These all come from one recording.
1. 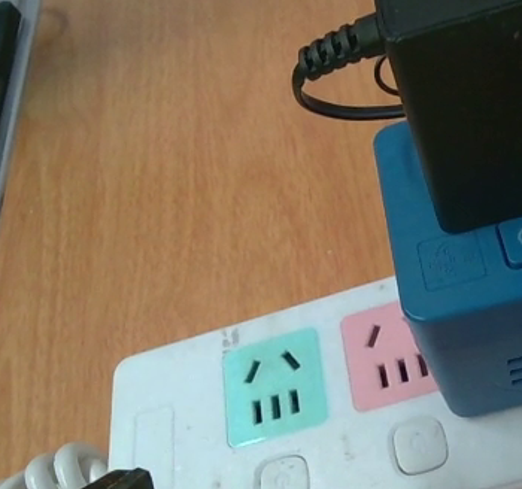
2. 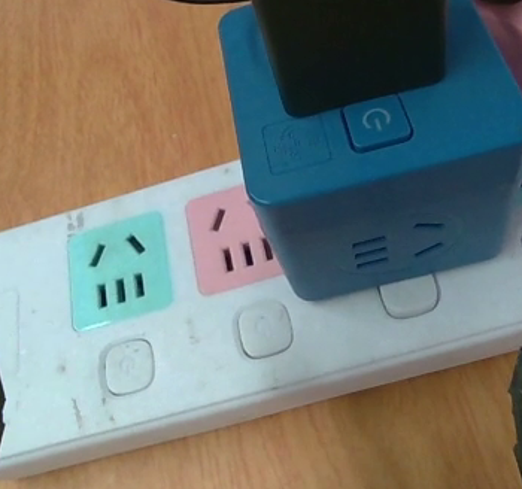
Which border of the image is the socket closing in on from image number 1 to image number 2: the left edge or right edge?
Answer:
Left edge.
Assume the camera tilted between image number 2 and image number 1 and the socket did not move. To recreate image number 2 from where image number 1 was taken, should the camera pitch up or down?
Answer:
Down.
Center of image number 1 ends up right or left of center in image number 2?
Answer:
Left.
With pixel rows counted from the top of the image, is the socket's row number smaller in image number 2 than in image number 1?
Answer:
Yes.
